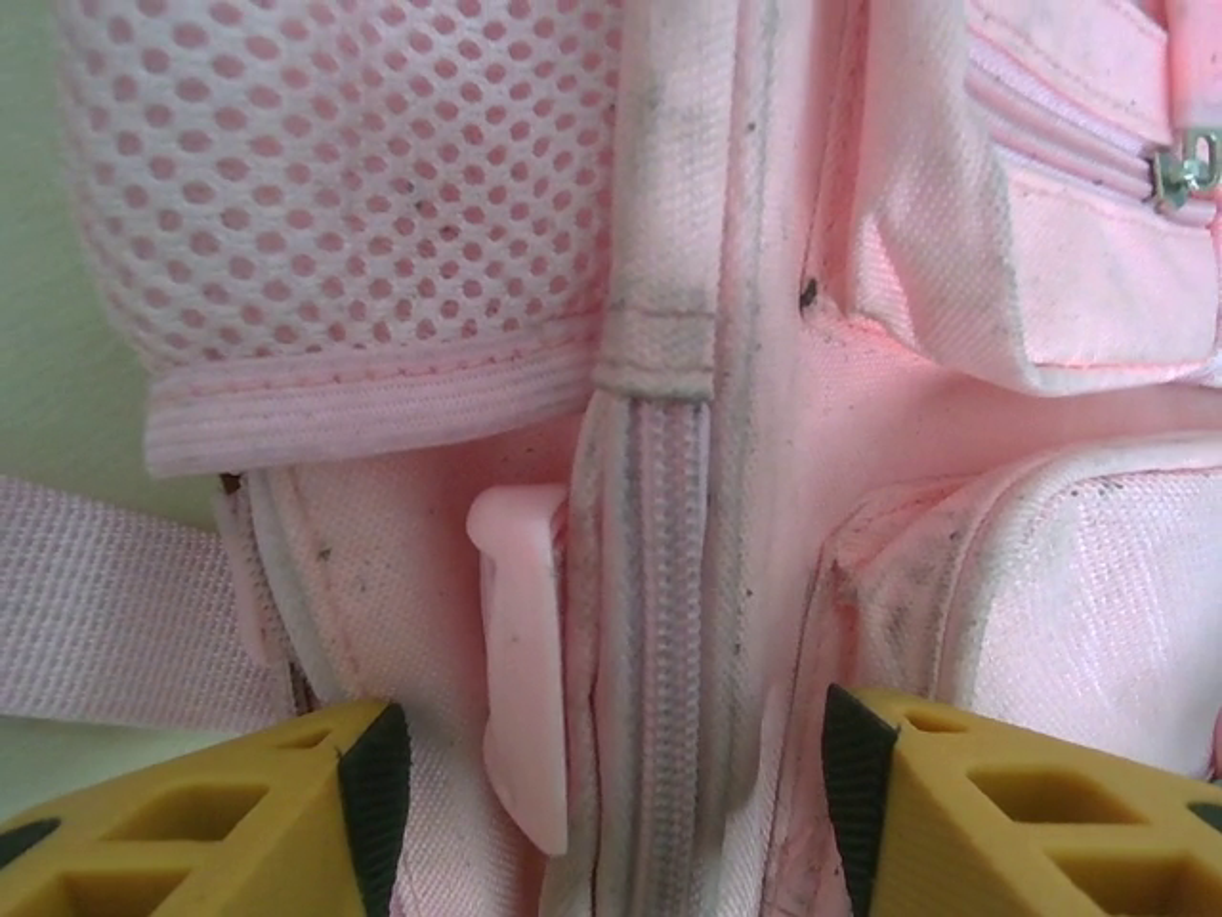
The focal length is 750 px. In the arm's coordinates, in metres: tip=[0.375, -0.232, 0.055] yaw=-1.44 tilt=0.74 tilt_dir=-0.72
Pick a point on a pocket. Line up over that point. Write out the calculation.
Pocket: pixel (1037, 593)
Spot straight below the gripper: (619, 736)
Offset right in the picture ≈ 0.054 m
Offset up in the picture ≈ 0.016 m
Picture right, in the arm's axes = (cos(yaw), sin(yaw)) = (cos(-1.44), sin(-1.44)) = (0.130, -0.991)
Picture up, in the arm's axes = (-sin(yaw), cos(yaw)) = (0.991, 0.130)
Move = offset right * picture right + offset up * picture up = 0.054 * (0.130, -0.991) + 0.016 * (0.991, 0.130) = (0.023, -0.051) m
Goal = tip + move = (0.375, -0.232) + (0.023, -0.051) = (0.398, -0.283) m
Length of the move = sqrt(0.023^2 + (-0.051)^2) = 0.056 m
Lined up to begin with (within 0.02 m)? 0.056 >= 0.02, so no
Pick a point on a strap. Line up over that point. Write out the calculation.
Strap: pixel (117, 597)
Spot straight below the gripper: (619, 736)
Offset right in the picture ≈ -0.052 m
Offset up in the picture ≈ 0.018 m
Picture right, in the arm's axes = (cos(yaw), sin(yaw)) = (cos(-1.44), sin(-1.44)) = (0.130, -0.991)
Picture up, in the arm's axes = (-sin(yaw), cos(yaw)) = (0.991, 0.130)
Move = offset right * picture right + offset up * picture up = -0.052 * (0.130, -0.991) + 0.018 * (0.991, 0.130) = (0.011, 0.054) m
Goal = tip + move = (0.375, -0.232) + (0.011, 0.054) = (0.386, -0.178) m
Length of the move = sqrt(0.011^2 + 0.054^2) = 0.055 m
Lined up to begin with (within 0.02 m)? 0.055 >= 0.02, so no
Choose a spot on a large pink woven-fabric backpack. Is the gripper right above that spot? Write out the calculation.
Large pink woven-fabric backpack: pixel (655, 367)
Spot straight below the gripper: (619, 736)
Offset right in the picture ≈ -0.006 m, ignoring height (the point only appears right of the landing spot because of the viewpoint)
Offset up in the picture ≈ 0.044 m
Picture right, in the arm's axes = (cos(yaw), sin(yaw)) = (cos(-1.44), sin(-1.44)) = (0.130, -0.991)
Picture up, in the arm's axes = (-sin(yaw), cos(yaw)) = (0.991, 0.130)
Move = offset right * picture right + offset up * picture up = -0.006 * (0.130, -0.991) + 0.044 * (0.991, 0.130) = (0.043, 0.012) m
Goal = tip + move = (0.375, -0.232) + (0.043, 0.012) = (0.418, -0.220) m
Length of the move = sqrt(0.043^2 + 0.012^2) = 0.045 m
Lined up (within 0.02 m)? 0.045 >= 0.02, so no
